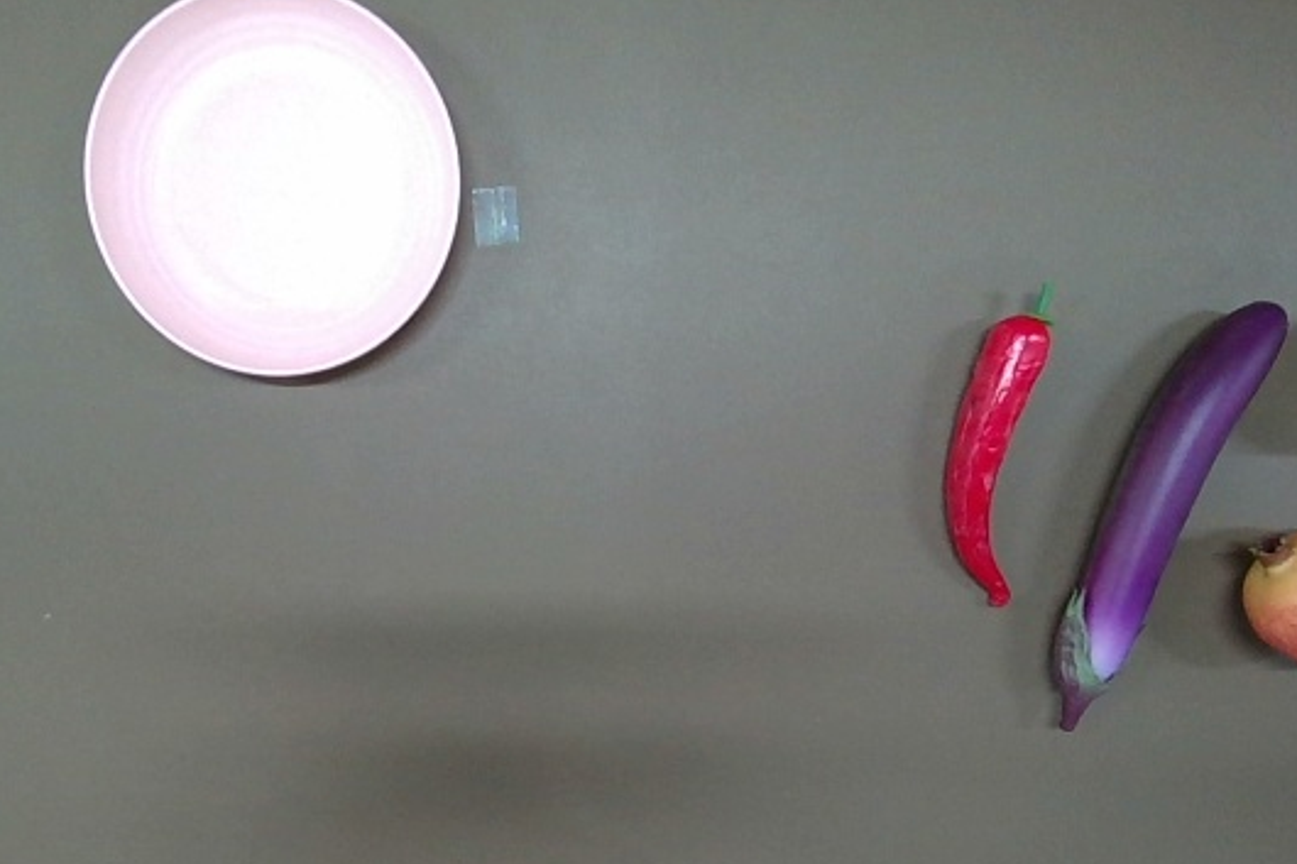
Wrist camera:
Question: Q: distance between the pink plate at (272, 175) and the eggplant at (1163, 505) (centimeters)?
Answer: 50.5

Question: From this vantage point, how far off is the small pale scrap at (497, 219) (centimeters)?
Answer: 51.3

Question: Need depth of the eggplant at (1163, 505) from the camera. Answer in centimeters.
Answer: 49.9

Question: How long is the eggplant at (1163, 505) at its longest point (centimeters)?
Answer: 22.2

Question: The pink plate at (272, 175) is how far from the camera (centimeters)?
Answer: 50.3

